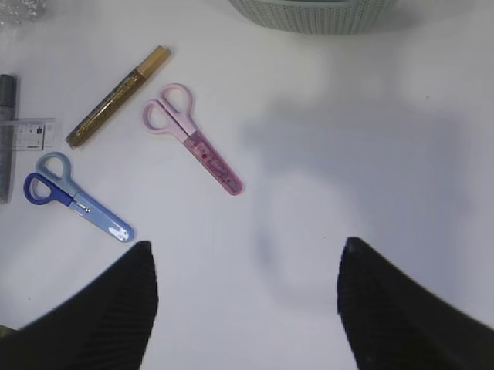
> Imagine showing someone this image flipped left-to-right; which object would they see farther right, the blue scissors at (73, 203) or the pink scissors at (194, 139)?
the blue scissors
> Which side of the blue scissors at (73, 203), right or left in the camera view, faces away from the pink scissors at (194, 139)?
left
> Seen from the wrist camera, if a straight sideways move brings the gripper against the gold glue, which side of the gold glue, right or left, gets touched?
right
